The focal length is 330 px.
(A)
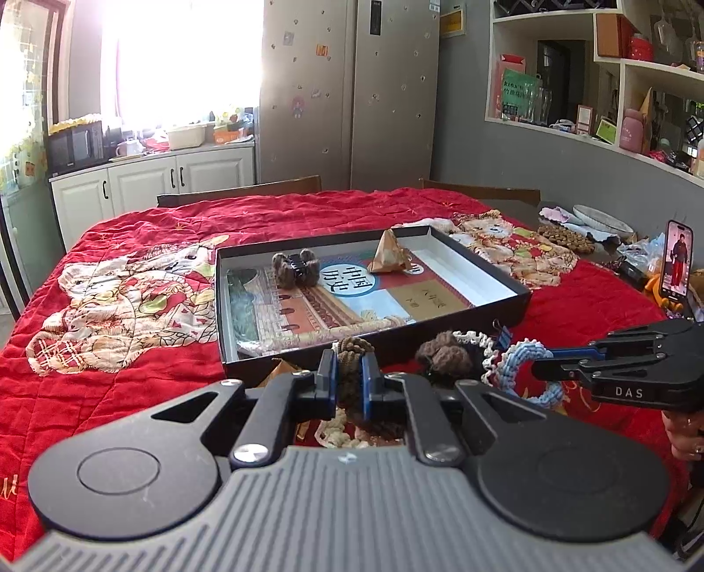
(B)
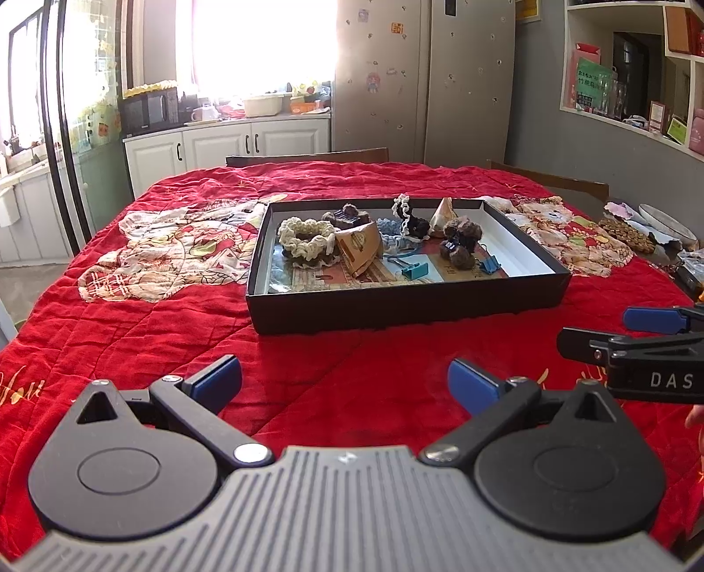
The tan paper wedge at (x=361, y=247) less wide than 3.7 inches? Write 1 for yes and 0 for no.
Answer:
1
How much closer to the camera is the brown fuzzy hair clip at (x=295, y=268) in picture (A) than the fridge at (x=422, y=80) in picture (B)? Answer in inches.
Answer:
37.7 inches
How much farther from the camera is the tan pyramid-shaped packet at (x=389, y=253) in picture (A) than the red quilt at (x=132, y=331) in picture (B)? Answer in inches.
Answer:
5.8 inches
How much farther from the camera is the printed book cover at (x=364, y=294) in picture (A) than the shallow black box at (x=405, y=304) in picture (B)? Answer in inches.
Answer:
4.2 inches
